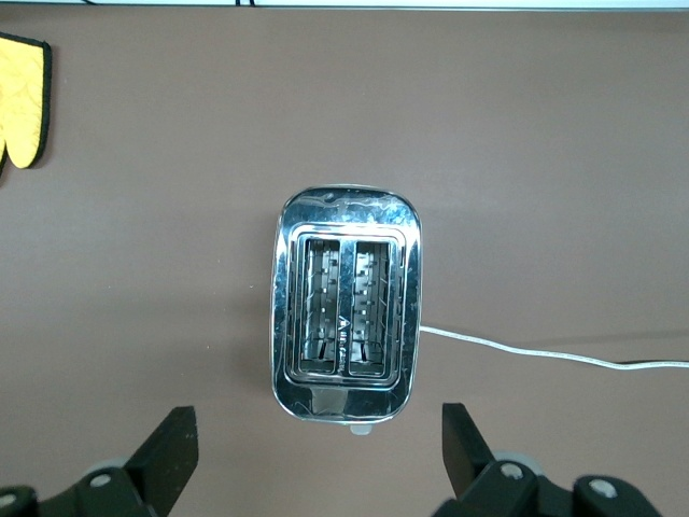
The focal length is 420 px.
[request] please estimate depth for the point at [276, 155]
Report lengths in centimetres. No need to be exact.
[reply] 60 cm
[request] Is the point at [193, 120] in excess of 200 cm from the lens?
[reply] No
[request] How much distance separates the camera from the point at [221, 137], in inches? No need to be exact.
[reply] 24 in
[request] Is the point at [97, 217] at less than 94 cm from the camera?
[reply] Yes
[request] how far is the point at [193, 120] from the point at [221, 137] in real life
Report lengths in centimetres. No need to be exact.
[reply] 5 cm
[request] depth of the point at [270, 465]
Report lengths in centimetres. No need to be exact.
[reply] 62 cm
